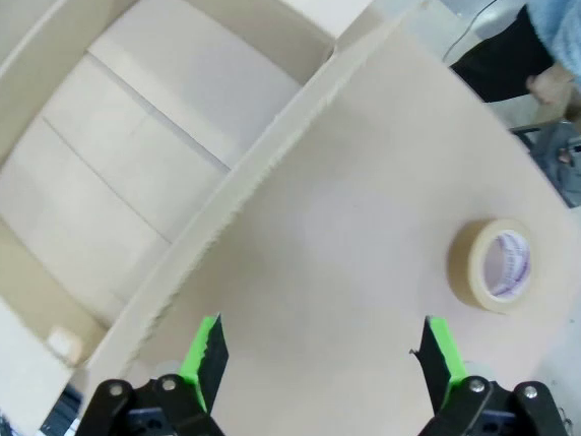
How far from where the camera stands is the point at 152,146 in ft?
1.186

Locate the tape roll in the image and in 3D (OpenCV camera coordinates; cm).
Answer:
(491,264), at (25.4, 5.9, 40.9)

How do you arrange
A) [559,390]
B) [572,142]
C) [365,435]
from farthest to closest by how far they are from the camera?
[559,390], [572,142], [365,435]

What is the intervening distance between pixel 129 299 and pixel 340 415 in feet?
0.893

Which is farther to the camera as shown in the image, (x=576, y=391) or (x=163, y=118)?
(x=576, y=391)

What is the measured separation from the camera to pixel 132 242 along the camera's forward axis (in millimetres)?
357

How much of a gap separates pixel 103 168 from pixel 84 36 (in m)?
0.157

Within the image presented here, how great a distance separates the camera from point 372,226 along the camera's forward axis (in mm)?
391

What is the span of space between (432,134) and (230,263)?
0.276 m

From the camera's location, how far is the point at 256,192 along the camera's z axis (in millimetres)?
377

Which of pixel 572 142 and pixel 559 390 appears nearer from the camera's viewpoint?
pixel 572 142

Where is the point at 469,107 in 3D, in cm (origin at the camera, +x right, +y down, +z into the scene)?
(22.9, -14.3, 41.1)

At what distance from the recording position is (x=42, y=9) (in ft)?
1.131

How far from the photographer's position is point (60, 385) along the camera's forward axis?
0.801 feet

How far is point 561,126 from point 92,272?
139.5cm

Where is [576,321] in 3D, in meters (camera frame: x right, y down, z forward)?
(1.552, 0.562, 1.475)

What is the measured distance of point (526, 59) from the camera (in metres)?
0.693

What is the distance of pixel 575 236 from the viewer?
0.431 meters
